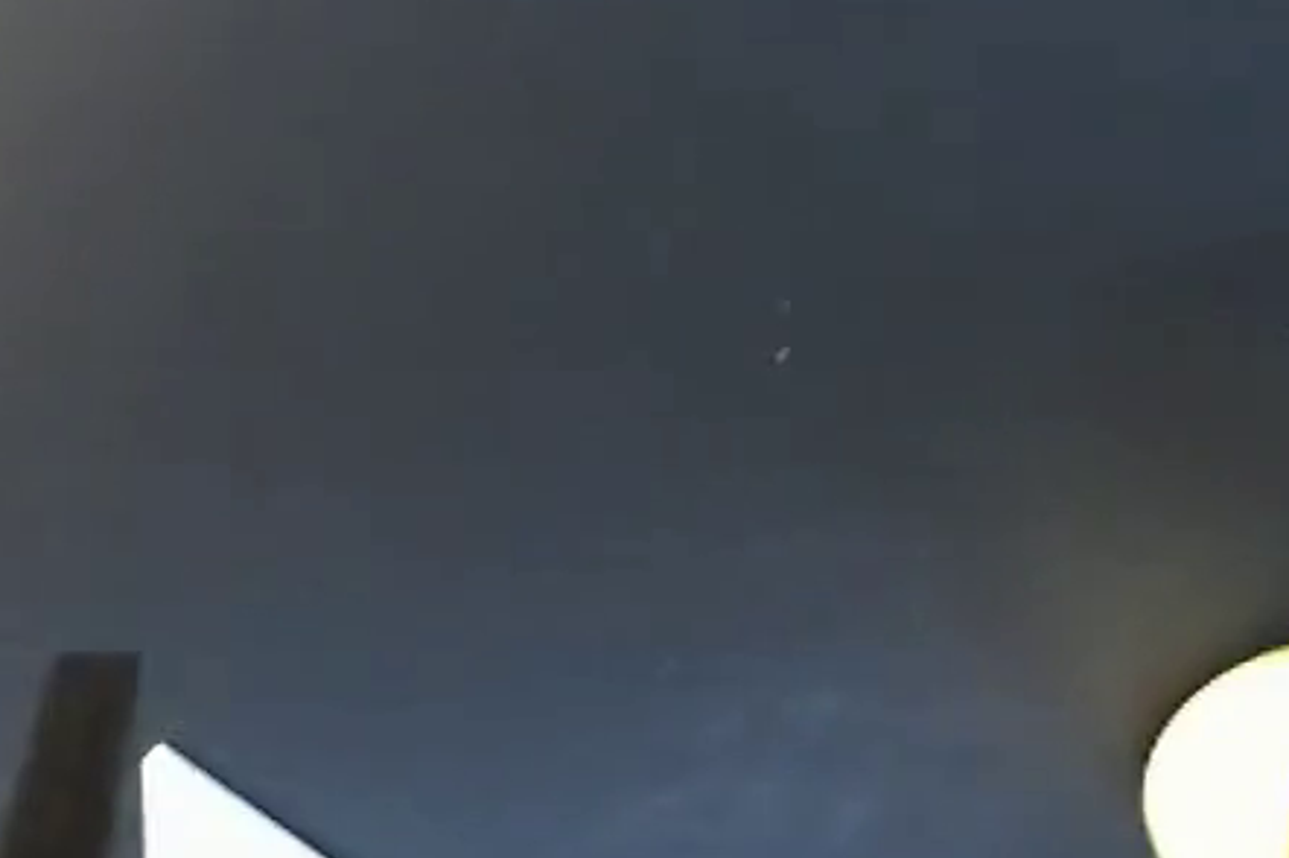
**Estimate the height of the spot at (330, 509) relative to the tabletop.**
Roughly 0.000 m.

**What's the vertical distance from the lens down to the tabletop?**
Roughly 0.449 m.

